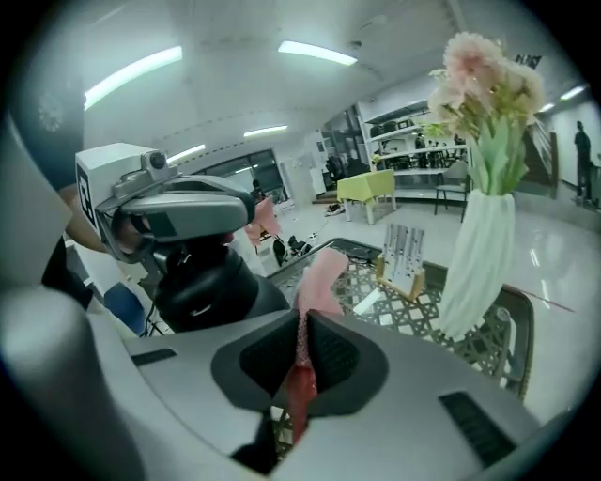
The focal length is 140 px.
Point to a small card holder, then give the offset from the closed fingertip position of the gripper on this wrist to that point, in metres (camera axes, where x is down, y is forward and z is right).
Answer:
(404, 264), offset (-0.007, 0.133, 0.201)

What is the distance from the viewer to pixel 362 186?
72.55 inches

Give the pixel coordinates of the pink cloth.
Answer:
(320,282)

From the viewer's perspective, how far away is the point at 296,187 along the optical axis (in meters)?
5.02

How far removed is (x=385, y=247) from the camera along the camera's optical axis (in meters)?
0.28

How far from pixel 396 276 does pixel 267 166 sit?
573.4cm

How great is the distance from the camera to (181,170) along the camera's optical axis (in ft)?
11.26

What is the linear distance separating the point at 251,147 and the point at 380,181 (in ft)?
14.84

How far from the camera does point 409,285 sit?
22.7 centimetres

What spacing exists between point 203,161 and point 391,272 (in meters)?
5.52

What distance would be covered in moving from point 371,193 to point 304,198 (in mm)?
3683

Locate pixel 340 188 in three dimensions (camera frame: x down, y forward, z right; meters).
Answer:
(-0.874, 2.234, 0.606)

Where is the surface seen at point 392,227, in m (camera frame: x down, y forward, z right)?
(-0.026, 0.257, 0.177)

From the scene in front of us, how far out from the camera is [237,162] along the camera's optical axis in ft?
14.63

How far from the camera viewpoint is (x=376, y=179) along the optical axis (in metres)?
1.85

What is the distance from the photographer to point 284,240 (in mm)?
2686
